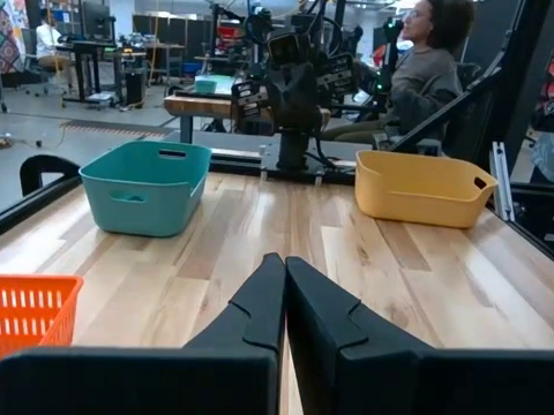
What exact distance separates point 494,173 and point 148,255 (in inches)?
24.37

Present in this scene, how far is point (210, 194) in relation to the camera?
25.46 inches

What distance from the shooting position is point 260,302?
0.074 metres

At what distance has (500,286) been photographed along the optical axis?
17.90 inches

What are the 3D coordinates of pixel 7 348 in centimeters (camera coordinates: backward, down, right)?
(-28.2, 11.3, -21.5)

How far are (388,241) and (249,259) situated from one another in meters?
0.207

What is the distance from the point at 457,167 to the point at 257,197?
0.356 meters

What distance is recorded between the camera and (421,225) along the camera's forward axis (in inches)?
23.67

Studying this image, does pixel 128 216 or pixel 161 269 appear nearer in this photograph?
pixel 161 269

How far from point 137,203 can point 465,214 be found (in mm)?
478

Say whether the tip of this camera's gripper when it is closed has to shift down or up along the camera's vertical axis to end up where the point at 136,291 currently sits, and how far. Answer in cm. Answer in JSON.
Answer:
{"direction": "down", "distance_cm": 6.6}

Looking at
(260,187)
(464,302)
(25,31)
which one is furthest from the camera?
(25,31)

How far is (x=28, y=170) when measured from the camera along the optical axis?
59.6 centimetres

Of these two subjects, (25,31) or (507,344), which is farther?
(25,31)

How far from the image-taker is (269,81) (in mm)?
562

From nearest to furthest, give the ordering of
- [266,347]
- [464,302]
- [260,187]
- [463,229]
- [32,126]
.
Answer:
[266,347], [464,302], [463,229], [260,187], [32,126]

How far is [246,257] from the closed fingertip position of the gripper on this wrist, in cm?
35.5

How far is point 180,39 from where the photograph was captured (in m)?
4.943

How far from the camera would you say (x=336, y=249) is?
50.1cm

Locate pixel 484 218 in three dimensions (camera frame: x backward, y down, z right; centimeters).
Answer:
(-65.2, 1.9, 35.0)

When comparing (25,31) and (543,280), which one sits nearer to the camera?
(543,280)

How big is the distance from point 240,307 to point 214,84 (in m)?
2.085

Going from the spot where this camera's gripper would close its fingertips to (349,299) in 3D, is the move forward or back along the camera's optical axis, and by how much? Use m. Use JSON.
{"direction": "back", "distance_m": 0.033}

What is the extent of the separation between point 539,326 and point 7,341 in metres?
0.495

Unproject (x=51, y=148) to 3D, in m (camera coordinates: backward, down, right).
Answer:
(-3.549, -0.588, -2.233)

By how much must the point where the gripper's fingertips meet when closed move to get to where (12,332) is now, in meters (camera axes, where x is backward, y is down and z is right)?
(-0.181, 0.083, -0.221)

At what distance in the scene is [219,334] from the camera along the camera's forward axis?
2.42 inches
